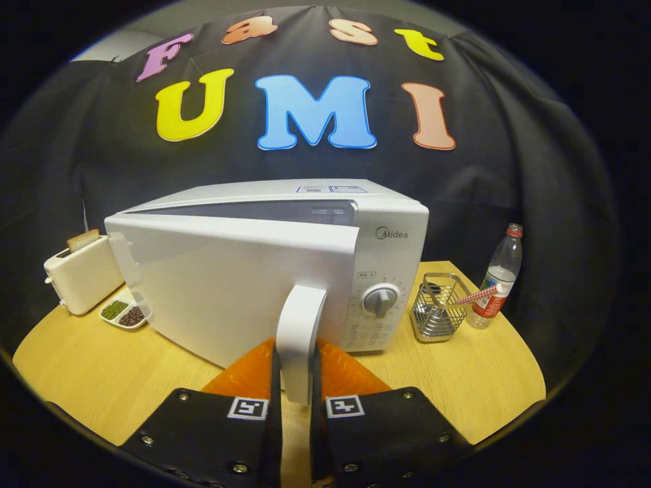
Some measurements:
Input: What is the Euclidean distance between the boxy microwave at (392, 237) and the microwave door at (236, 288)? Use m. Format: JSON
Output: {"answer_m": 0.140}
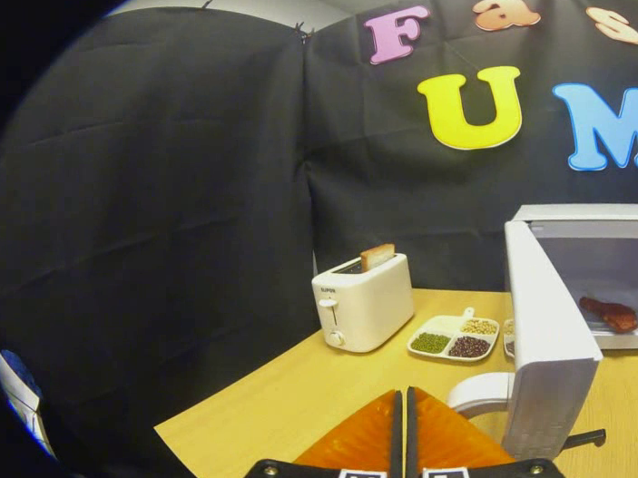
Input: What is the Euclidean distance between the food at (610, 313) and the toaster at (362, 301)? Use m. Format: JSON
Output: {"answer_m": 0.428}
